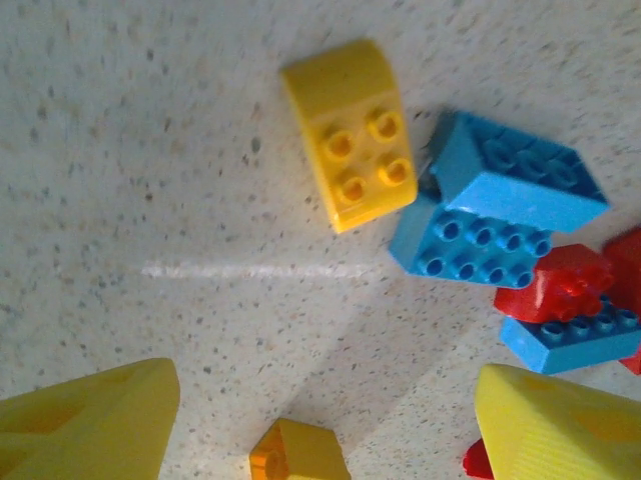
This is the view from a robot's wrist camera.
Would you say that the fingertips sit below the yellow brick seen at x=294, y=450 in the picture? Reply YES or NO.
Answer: NO.
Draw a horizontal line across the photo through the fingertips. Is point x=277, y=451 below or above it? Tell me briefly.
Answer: In the photo, point x=277, y=451 is below the fingertips.
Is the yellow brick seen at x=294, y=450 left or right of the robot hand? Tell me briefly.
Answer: My answer: left.
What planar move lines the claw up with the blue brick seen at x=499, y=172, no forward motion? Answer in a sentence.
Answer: That's 6.0 centimetres right and 3.2 centimetres up.
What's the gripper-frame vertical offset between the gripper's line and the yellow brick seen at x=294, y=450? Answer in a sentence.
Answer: You need 10.7 centimetres down.
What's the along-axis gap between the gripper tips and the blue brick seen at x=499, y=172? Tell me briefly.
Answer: Around 6.4 centimetres forward.
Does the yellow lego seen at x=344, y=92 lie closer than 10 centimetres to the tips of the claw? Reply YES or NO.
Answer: YES
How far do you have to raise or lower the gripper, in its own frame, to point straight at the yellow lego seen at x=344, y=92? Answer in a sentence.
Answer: Go 5.9 centimetres up.
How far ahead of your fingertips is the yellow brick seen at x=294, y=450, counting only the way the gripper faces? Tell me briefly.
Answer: The yellow brick seen at x=294, y=450: 5.5 centimetres.
